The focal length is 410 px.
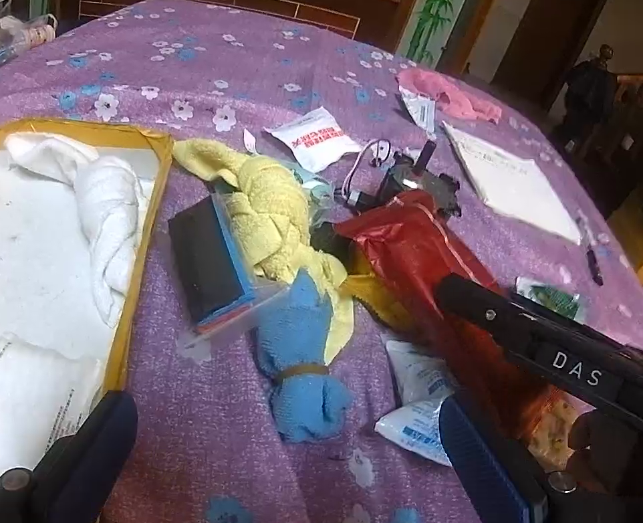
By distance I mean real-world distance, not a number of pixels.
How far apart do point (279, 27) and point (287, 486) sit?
2.431 feet

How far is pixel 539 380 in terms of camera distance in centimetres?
21.3

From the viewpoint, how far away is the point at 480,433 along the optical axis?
0.298 ft

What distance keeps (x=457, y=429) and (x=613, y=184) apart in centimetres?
311.7

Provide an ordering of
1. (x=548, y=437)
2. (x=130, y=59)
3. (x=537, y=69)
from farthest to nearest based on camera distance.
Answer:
(x=537, y=69) > (x=130, y=59) > (x=548, y=437)

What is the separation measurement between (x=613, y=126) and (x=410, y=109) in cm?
321.2

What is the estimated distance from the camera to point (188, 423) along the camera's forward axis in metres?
0.18

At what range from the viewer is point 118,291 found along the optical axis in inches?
7.79

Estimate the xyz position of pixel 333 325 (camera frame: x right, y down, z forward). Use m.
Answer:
(0.007, 0.038, 0.242)

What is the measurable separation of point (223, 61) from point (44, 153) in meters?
0.34

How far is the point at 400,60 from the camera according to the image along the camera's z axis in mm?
742

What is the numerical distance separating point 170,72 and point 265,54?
0.18 m

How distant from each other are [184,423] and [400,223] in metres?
0.16

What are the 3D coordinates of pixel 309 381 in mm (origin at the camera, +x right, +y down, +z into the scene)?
(-5, 57, 189)

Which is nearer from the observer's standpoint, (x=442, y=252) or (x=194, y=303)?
(x=194, y=303)

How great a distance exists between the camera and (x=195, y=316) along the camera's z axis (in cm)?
20.2

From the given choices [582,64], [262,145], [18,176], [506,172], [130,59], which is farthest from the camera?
[582,64]

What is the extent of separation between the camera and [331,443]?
18.9 centimetres

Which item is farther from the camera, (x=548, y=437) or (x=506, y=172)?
(x=506, y=172)

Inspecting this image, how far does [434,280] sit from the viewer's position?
0.743 ft

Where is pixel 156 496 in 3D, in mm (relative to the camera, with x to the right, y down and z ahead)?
(-70, 102, 146)

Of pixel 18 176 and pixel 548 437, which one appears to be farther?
pixel 18 176

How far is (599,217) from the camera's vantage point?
1.876 ft
